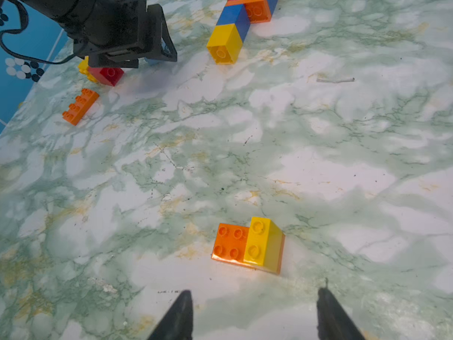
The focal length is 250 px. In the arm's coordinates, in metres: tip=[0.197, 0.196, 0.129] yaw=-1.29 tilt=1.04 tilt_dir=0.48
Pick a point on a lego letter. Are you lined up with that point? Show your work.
Lego letter: at (244, 13)
Spot straight below the gripper: (304, 316)
Offset right in the picture ≈ -0.043 m
Offset up in the picture ≈ 0.357 m
Picture right, in the arm's axes = (cos(yaw), sin(yaw)) = (cos(-1.29), sin(-1.29)) = (0.277, -0.961)
Picture up, in the arm's axes = (-sin(yaw), cos(yaw)) = (0.961, 0.277)
Move = offset right · picture right + offset up · picture up = -0.043 · (0.277, -0.961) + 0.357 · (0.961, 0.277) = (0.331, 0.140) m
Target = tip + move = (0.197, 0.196) + (0.331, 0.140) = (0.528, 0.336) m
Length of the move = √(0.331² + 0.140²) = 0.359 m
Lined up (within 0.02 m)? 0.359 ≥ 0.02, so no
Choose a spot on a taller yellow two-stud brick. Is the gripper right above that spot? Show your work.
Taller yellow two-stud brick: at (262, 243)
Spot straight below the gripper: (304, 316)
Offset right in the picture ≈ -0.018 m
Offset up in the picture ≈ 0.042 m
Picture right, in the arm's axes = (cos(yaw), sin(yaw)) = (cos(-1.29), sin(-1.29)) = (0.277, -0.961)
Picture up, in the arm's axes = (-sin(yaw), cos(yaw)) = (0.961, 0.277)
Move = offset right · picture right + offset up · picture up = -0.018 · (0.277, -0.961) + 0.042 · (0.961, 0.277) = (0.035, 0.029) m
Target = tip + move = (0.197, 0.196) + (0.035, 0.029) = (0.232, 0.225) m
Length of the move = √(0.035² + 0.029²) = 0.045 m
Lined up (within 0.02 m)? 0.045 ≥ 0.02, so no
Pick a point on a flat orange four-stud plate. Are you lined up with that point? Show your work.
Flat orange four-stud plate: at (230, 243)
Spot straight below the gripper: (304, 316)
Offset right in the picture ≈ -0.053 m
Offset up in the picture ≈ 0.050 m
Picture right, in the arm's axes = (cos(yaw), sin(yaw)) = (cos(-1.29), sin(-1.29)) = (0.277, -0.961)
Picture up, in the arm's axes = (-sin(yaw), cos(yaw)) = (0.961, 0.277)
Move = offset right · picture right + offset up · picture up = -0.053 · (0.277, -0.961) + 0.050 · (0.961, 0.277) = (0.033, 0.065) m
Target = tip + move = (0.197, 0.196) + (0.033, 0.065) = (0.230, 0.261) m
Length of the move = √(0.033² + 0.065²) = 0.073 m
Lined up (within 0.02 m)? 0.073 ≥ 0.02, so no
